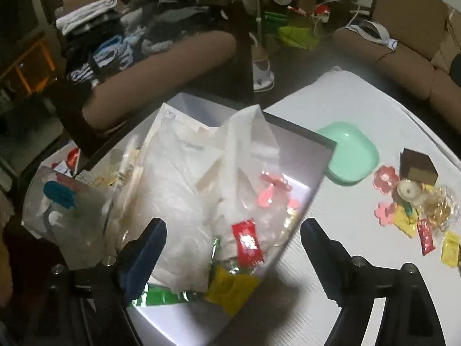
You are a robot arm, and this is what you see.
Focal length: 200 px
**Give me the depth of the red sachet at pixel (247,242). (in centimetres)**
19.0 centimetres

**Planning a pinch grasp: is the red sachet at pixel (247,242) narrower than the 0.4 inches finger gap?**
no

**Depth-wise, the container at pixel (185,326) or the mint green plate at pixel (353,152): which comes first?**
the container

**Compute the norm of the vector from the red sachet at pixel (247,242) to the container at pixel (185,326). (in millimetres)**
167 millimetres

